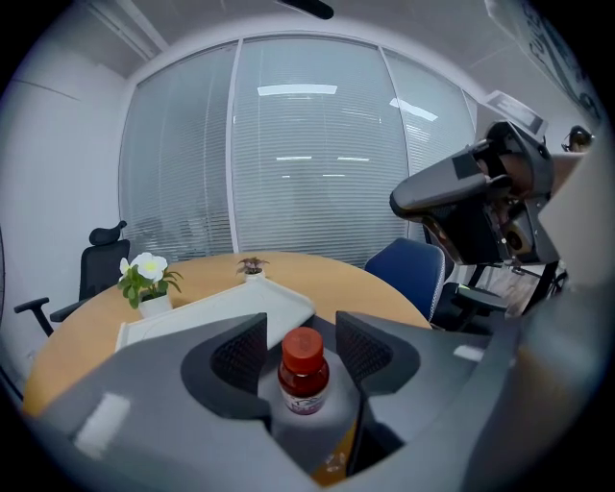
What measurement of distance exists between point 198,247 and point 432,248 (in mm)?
1226

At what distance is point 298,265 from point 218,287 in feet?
0.996

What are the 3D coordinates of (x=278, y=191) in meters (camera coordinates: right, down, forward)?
(-0.146, -0.292, 0.770)

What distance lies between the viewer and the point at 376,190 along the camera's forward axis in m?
0.806

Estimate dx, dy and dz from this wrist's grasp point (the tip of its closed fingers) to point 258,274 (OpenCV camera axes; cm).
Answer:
(-14.0, 3.3, 28.7)

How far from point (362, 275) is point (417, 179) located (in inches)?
16.12

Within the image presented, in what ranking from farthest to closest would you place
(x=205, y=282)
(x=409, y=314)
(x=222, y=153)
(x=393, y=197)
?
1. (x=222, y=153)
2. (x=205, y=282)
3. (x=409, y=314)
4. (x=393, y=197)

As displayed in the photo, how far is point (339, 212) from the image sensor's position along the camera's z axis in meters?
0.820

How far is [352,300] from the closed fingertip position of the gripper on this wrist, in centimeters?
25.6

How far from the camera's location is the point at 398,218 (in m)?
0.853

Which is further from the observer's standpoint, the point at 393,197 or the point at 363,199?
the point at 363,199

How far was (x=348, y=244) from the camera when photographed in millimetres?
863

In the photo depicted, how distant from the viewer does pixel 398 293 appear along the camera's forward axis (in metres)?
0.328

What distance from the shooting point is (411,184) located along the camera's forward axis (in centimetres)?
9.8

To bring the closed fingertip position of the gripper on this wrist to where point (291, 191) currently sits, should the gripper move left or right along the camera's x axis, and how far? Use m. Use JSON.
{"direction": "left", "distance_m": 0.079}

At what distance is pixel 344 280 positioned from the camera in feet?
1.430

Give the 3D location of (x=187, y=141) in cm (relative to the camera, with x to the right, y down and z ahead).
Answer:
(-72.7, -64.1, 64.1)

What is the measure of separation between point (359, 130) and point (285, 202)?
0.643 m

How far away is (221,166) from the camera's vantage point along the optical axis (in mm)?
705

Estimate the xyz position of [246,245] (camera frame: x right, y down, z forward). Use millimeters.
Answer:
(-342, 8, 821)

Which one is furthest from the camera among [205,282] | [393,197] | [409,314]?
[205,282]

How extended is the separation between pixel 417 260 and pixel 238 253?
892 millimetres

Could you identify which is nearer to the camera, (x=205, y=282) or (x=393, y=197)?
(x=393, y=197)

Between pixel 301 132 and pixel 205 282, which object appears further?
pixel 301 132

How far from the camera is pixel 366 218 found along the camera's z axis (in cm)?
83.8

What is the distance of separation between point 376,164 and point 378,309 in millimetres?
849

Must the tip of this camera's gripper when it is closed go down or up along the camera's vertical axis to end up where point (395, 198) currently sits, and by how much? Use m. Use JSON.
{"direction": "up", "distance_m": 0.094}
